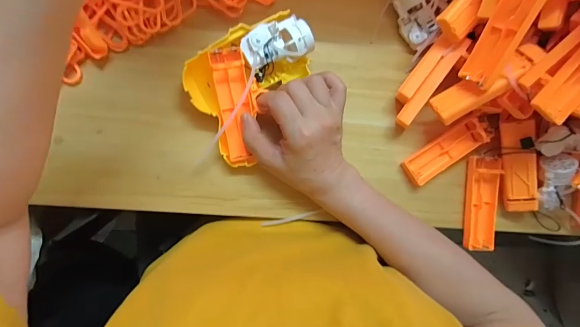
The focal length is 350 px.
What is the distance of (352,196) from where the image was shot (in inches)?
13.79

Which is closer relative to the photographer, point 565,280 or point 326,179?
point 326,179

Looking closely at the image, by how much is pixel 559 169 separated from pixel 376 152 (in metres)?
0.201

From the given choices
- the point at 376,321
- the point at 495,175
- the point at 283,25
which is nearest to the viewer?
the point at 376,321

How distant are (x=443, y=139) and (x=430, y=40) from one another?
0.113 metres

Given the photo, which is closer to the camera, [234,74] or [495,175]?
[234,74]

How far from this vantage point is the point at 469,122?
0.412 metres

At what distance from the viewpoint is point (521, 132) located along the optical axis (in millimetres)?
377

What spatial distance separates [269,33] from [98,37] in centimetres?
16.6

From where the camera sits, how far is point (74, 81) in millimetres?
344

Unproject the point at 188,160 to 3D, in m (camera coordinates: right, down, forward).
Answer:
(-0.109, -0.004, 0.372)

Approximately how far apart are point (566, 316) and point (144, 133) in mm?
1477

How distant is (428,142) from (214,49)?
0.864 ft

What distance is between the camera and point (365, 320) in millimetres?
242

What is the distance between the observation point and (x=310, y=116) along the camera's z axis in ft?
1.060

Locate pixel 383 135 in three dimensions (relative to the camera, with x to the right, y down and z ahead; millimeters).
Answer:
(109, -34, 406)

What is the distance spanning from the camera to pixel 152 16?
0.348 meters

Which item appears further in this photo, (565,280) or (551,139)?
(565,280)

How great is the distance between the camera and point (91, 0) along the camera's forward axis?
329mm

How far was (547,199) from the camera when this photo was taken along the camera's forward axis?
0.411 metres

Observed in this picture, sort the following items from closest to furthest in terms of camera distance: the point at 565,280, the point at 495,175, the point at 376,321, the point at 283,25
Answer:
the point at 376,321
the point at 283,25
the point at 495,175
the point at 565,280

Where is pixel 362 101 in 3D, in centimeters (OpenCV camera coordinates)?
(8.5, -7.3, 40.5)

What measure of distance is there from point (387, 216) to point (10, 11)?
0.328 meters
